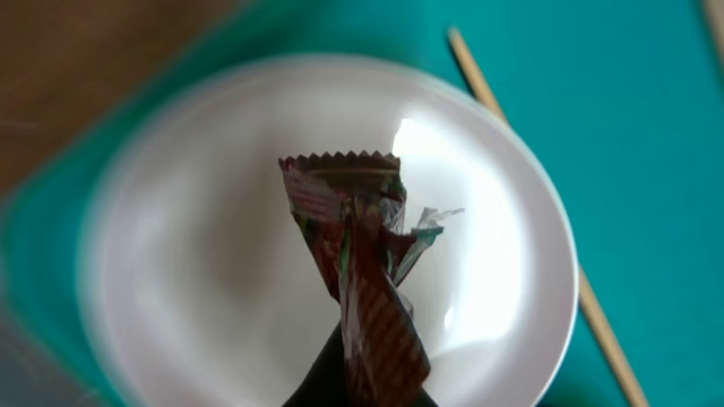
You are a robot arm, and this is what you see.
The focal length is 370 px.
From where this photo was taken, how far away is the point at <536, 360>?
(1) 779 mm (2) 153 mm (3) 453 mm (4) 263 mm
(2) 153 mm
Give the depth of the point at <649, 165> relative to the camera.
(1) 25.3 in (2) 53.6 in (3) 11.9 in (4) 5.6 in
(4) 5.6 in
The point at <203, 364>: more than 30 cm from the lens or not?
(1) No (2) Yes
(1) No
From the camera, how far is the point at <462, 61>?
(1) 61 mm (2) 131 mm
(2) 131 mm
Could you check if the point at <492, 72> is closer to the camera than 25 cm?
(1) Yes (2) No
(1) Yes
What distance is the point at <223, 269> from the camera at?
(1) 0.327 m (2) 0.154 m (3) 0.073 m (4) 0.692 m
(2) 0.154 m
